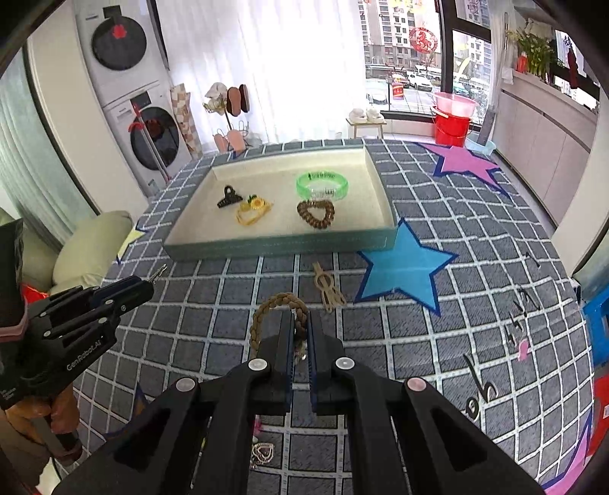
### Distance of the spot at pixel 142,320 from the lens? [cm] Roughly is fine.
I'd say 24 cm.

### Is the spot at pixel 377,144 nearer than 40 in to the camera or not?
yes

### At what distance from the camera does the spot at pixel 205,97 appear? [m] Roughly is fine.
1.48 m from the camera.

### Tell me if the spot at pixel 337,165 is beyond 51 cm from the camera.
no

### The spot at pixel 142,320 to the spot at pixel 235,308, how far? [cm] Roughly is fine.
Roughly 13 cm in a straight line.

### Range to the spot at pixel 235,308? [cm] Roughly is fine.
About 23 cm from the camera.

